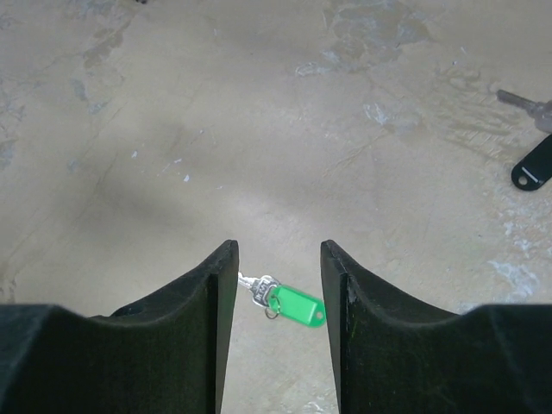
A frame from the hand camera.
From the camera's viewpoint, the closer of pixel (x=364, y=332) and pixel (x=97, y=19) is pixel (x=364, y=332).
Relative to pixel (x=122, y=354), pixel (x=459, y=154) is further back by 20.9cm.
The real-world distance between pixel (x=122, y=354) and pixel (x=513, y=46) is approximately 32.8cm.
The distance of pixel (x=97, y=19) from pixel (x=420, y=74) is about 38.2cm.
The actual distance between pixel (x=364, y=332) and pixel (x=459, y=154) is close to 23.1cm.
